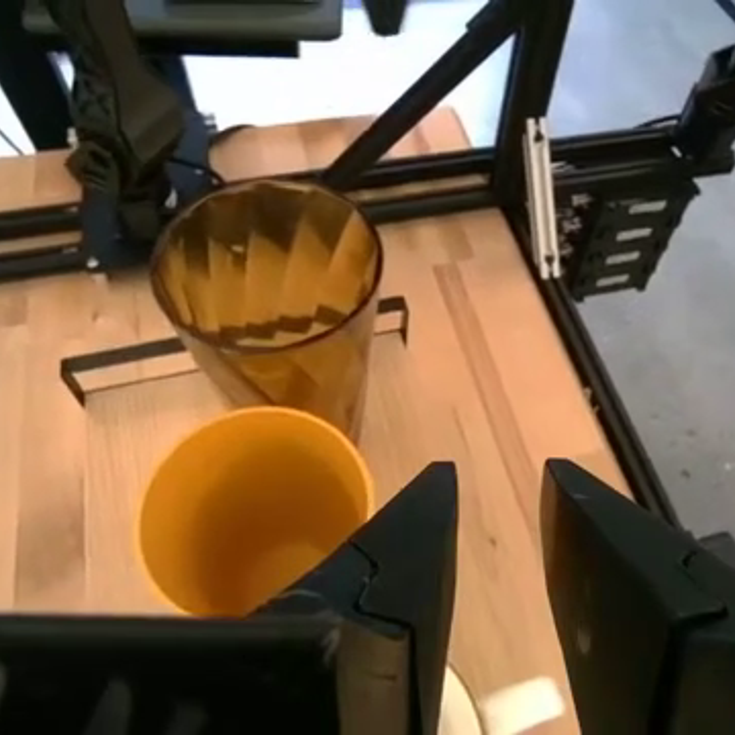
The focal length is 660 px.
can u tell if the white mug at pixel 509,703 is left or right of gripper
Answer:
Right
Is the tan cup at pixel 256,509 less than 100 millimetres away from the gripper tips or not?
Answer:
Nope
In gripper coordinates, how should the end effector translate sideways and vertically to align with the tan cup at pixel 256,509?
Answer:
94 millimetres to the left; 103 millimetres down
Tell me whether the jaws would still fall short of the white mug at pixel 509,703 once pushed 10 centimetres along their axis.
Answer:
Yep
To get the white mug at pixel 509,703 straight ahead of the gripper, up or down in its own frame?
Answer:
Down
